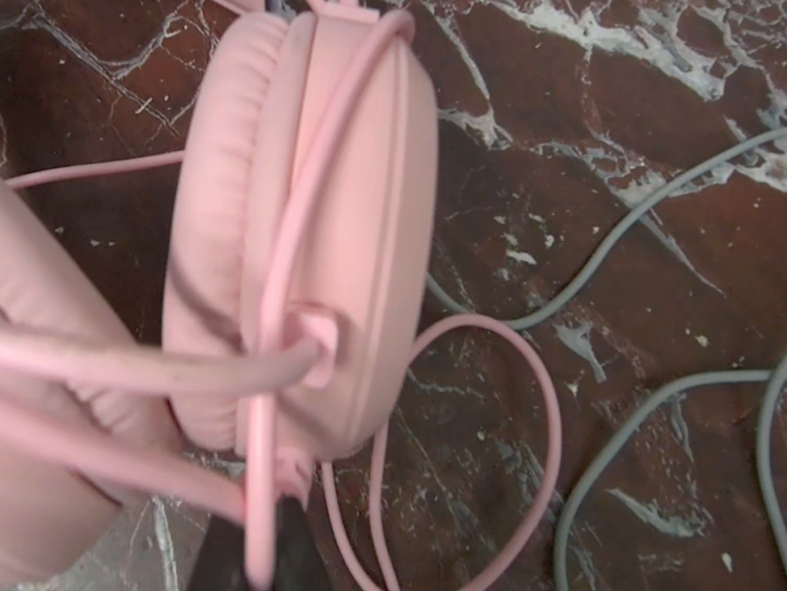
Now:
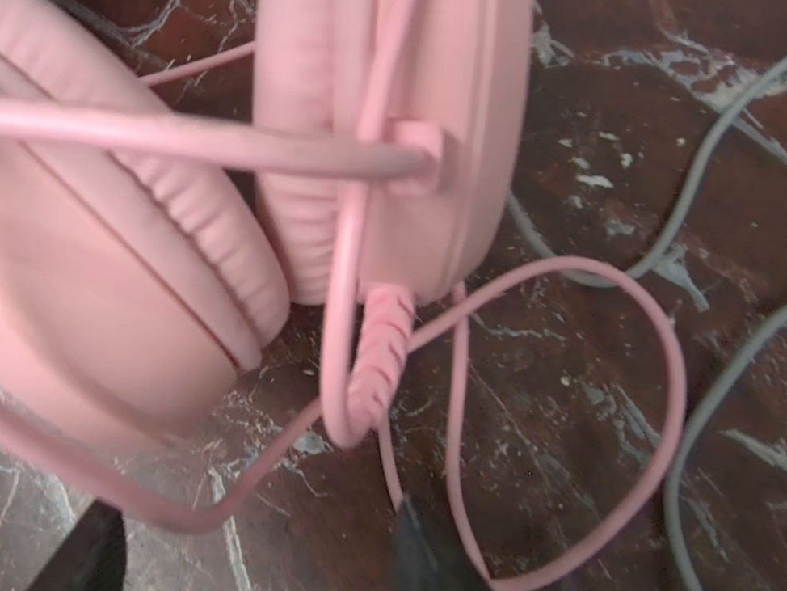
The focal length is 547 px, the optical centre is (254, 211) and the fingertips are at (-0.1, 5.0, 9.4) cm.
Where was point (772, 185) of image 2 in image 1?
[666, 276]
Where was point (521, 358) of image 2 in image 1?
[445, 412]
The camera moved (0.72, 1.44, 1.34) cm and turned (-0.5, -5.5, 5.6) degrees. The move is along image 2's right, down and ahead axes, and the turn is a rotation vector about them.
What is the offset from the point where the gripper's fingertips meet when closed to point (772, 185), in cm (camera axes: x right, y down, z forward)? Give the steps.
Match in image 1: (666, 276)
Lens distortion: small, but non-square pixels can throw off triangulation
Estimated depth ≈ 19.8 cm
Right of the camera = (x - centre x) × depth / focal length = (772 - 254) × 19.8 / 547 = 18.8 cm
Down from the camera = (y - centre y) × depth / focal length = (185 - 211) × 19.8 / 547 = -0.9 cm
From the fingertips = (right, down, depth) - fingertips = (18.8, -0.9, 19.8) - (-0.1, 5.0, 9.4) = (18.9, -5.9, 10.4) cm
Between the fingers? no
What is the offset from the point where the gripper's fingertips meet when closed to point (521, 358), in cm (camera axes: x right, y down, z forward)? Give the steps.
Match in image 1: (445, 412)
Lens distortion: small, but non-square pixels can throw off triangulation
Estimated depth ≈ 19.0 cm
Right of the camera ≈ 9.3 cm
Down from the camera ≈ 4.8 cm
From the fingertips = (right, down, depth) - fingertips = (9.3, 4.8, 19.0) - (-0.1, 5.0, 9.4) = (9.4, -0.2, 9.6) cm
Between the fingers? no
